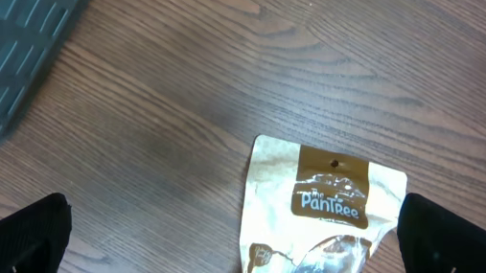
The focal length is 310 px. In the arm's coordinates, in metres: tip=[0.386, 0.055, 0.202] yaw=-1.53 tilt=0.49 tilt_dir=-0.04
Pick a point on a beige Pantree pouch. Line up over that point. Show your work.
Beige Pantree pouch: at (329, 201)
Going straight down, the gripper lands at: (218, 143)
Error right in the image ≈ 0.100 m
Error up in the image ≈ -0.050 m
Image right, in the arm's axes = (cos(yaw), sin(yaw)) = (cos(-1.53), sin(-1.53)) = (0.041, -0.999)
Image up, in the arm's axes = (-sin(yaw), cos(yaw)) = (0.999, 0.041)
Move = error right × image right + error up × image up = 0.100 × (0.041, -0.999) + (-0.050) × (0.999, 0.041) = (-0.046, -0.102) m
Target = tip + move = (0.386, 0.055) + (-0.046, -0.102) = (0.340, -0.047) m
Distance to move = √((-0.046)² + (-0.102)²) = 0.112 m
Lined up before the move (within 0.02 m)? 0.112 ≥ 0.02, so no
